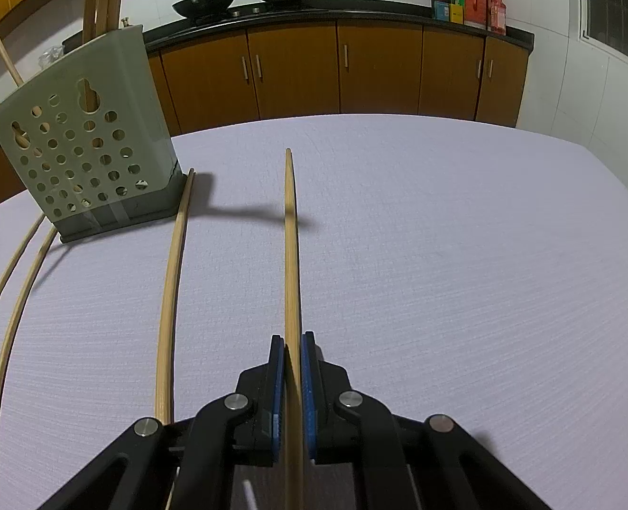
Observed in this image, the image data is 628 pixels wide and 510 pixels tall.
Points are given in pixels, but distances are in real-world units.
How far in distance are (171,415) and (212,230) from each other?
0.122 m

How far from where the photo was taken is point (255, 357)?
128mm

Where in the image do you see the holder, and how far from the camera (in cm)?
[85, 143], 14.3 cm

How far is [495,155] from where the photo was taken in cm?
26.7

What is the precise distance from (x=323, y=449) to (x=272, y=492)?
5.0 cm

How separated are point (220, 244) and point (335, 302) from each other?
0.275 ft

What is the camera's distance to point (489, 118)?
1.380m

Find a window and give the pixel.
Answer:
(625, 25)

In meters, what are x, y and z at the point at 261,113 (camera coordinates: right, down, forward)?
(-0.235, -0.660, 1.235)

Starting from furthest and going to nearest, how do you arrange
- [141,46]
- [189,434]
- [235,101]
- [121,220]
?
1. [235,101]
2. [121,220]
3. [141,46]
4. [189,434]

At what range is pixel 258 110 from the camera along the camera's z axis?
1.220m

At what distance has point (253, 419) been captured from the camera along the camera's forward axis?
0.073m

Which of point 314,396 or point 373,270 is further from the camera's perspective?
point 373,270

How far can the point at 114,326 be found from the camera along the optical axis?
13.8cm

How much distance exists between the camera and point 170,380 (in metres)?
0.118

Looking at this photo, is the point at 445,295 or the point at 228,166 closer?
the point at 445,295

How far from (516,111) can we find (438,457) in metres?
2.035

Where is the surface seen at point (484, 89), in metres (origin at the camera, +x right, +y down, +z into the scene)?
(0.969, -0.933, 1.241)

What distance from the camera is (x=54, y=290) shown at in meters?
0.158
